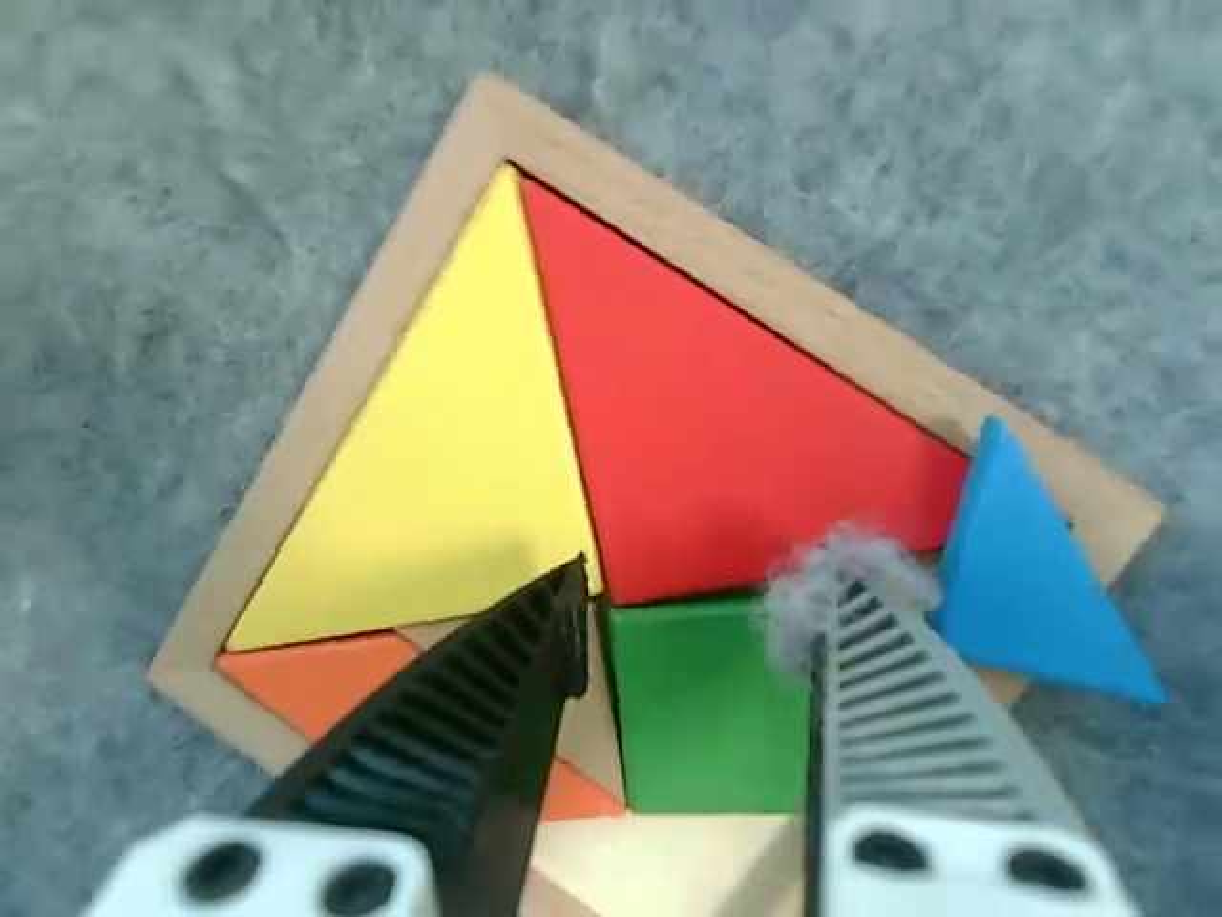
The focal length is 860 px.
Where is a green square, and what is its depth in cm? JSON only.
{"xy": [697, 705], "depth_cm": 14.0}
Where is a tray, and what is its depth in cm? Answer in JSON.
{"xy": [377, 335], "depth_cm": 14.2}
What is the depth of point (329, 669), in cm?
15.1
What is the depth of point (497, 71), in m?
0.141
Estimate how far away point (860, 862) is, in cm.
7.4
